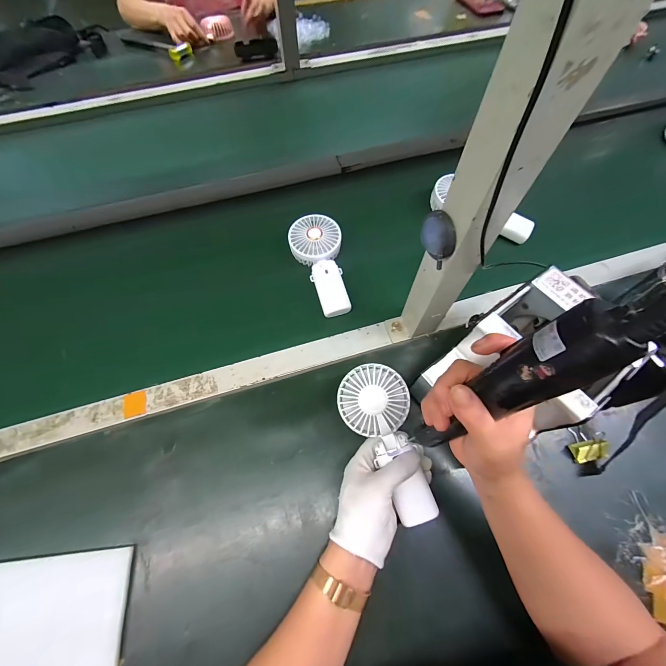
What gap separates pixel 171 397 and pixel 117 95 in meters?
0.77

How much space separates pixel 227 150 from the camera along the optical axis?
760 mm

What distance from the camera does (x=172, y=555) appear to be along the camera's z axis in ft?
1.16

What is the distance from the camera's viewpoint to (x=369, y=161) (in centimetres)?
61.0

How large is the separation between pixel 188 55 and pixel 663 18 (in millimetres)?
1191

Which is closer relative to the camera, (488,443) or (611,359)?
(611,359)

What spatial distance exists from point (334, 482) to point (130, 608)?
0.26 metres

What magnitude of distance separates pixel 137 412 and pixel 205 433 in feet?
0.34

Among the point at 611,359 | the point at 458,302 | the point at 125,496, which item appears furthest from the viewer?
the point at 458,302

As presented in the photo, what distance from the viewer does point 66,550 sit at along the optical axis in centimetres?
34.2

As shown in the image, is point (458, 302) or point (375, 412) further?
point (458, 302)

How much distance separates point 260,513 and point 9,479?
0.32 metres

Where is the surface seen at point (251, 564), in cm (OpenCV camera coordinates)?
(-9.2, 26.3, 34.6)

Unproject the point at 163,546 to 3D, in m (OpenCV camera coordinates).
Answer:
(-0.198, 0.249, 0.356)

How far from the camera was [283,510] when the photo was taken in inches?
14.68

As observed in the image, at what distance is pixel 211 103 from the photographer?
76.4cm

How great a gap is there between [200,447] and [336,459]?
0.18 meters

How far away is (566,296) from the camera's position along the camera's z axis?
12.62 inches

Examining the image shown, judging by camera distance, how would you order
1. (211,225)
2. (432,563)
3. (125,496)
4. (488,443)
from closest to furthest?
(488,443), (432,563), (125,496), (211,225)

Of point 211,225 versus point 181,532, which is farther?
point 211,225

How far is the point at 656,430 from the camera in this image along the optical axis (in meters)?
0.39

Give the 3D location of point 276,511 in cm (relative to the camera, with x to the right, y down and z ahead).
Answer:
(-6.9, 21.9, 37.2)

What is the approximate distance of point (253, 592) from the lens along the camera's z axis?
13.12 inches
